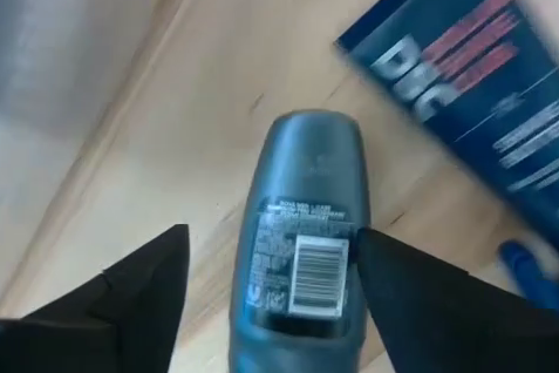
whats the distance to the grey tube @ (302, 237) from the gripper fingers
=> Estimated at 9 mm.
